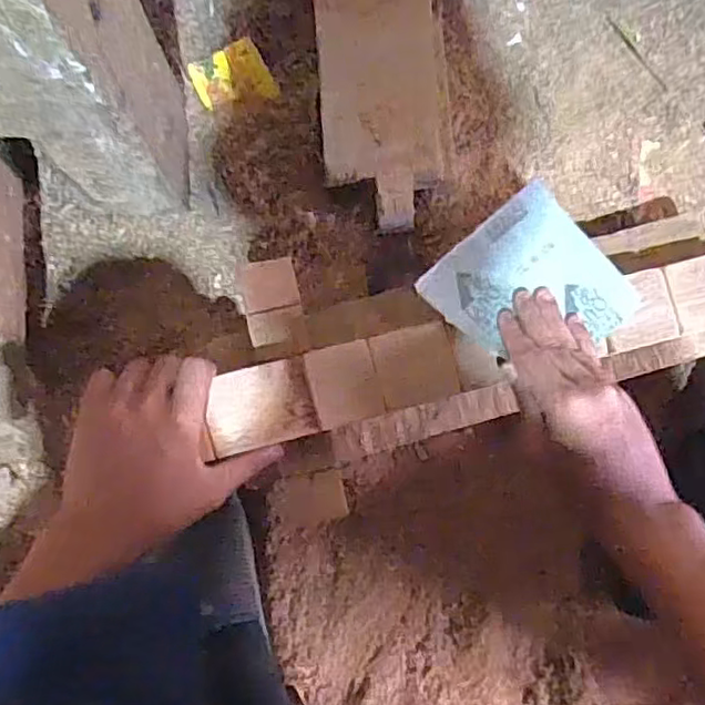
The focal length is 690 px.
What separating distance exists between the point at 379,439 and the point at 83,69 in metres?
0.307

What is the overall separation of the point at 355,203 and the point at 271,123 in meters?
0.099

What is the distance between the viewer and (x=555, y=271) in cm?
47.4

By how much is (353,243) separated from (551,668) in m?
0.385

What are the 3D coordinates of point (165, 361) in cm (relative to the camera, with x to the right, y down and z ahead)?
(-11.5, 0.6, 42.5)

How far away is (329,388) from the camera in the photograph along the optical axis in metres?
0.444

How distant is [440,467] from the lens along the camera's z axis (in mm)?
576

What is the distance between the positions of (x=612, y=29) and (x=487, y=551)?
1.550ft

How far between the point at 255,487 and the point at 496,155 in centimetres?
35.1

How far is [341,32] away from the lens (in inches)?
21.47

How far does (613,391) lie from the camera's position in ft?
1.333

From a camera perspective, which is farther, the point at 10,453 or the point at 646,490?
the point at 10,453

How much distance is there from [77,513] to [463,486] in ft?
1.032

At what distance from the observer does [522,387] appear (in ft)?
1.415

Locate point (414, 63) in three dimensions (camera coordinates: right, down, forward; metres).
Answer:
(0.049, -0.230, 0.552)

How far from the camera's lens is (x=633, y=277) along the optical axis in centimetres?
48.6

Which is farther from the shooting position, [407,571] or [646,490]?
[407,571]

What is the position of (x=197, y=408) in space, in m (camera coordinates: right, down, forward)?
(-0.095, 0.034, 0.425)

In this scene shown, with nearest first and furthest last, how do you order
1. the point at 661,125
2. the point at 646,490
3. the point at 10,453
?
the point at 646,490
the point at 10,453
the point at 661,125

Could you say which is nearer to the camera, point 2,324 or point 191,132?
point 2,324

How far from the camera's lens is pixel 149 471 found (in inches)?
15.43

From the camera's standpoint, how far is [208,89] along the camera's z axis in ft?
1.885

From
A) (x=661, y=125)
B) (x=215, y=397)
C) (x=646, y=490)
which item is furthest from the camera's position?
(x=661, y=125)
